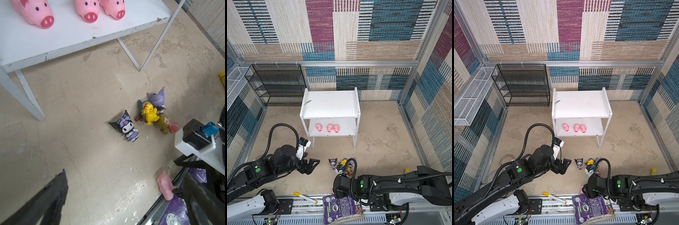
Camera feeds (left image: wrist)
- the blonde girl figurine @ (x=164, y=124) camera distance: 311 mm
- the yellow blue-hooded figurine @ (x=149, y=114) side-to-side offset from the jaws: right by 59 mm
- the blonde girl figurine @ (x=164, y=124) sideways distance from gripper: right by 98 mm
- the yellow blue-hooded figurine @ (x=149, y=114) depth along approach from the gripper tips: 194 mm
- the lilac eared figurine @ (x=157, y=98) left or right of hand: right
